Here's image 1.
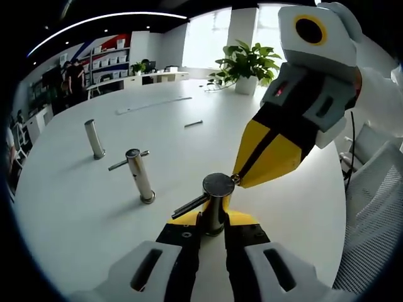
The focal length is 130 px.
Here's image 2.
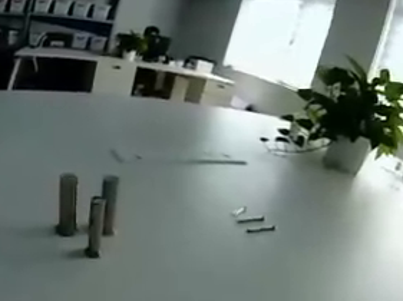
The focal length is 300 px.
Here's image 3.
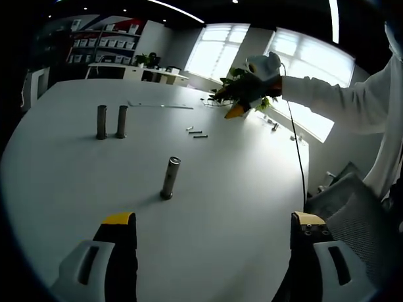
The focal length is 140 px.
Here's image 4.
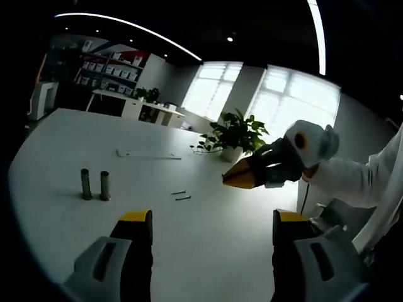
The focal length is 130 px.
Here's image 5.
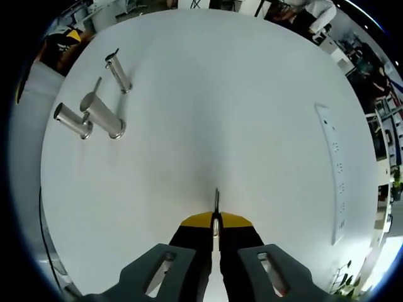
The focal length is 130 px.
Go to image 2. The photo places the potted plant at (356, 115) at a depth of 32.4 inches.
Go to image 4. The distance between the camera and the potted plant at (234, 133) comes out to 33.6 inches.
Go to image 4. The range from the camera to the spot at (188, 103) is 160.9 inches.
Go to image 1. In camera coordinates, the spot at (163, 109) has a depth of 14.7 inches.
